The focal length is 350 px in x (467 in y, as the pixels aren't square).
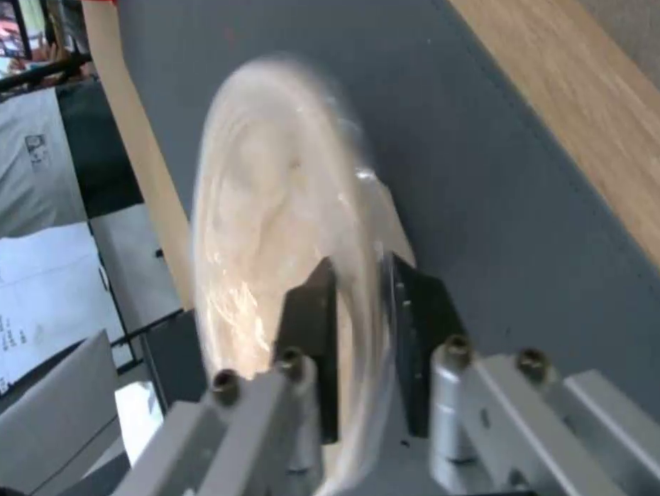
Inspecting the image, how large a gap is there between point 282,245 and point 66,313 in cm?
293.4

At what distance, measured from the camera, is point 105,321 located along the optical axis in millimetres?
2546

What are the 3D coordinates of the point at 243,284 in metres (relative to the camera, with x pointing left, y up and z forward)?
(0.050, -0.016, 0.199)

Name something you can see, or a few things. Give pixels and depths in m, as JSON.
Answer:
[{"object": "bowl", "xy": [275, 207], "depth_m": 0.180}]

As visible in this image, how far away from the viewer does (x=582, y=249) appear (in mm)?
120

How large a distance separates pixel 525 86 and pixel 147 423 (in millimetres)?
612

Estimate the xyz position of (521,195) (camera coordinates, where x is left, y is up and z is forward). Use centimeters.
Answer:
(-7.4, 1.5, 13.2)

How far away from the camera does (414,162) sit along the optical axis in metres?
0.168

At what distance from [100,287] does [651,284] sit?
10.132 feet

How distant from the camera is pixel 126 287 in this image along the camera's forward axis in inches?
113.62

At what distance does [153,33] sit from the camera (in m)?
0.436

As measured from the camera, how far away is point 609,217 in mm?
112

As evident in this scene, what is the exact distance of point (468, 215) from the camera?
0.152 metres

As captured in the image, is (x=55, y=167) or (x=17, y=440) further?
(x=17, y=440)

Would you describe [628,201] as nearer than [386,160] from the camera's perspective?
Yes

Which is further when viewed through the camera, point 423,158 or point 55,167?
point 55,167

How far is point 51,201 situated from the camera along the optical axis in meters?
1.080

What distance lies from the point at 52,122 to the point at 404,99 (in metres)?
1.269
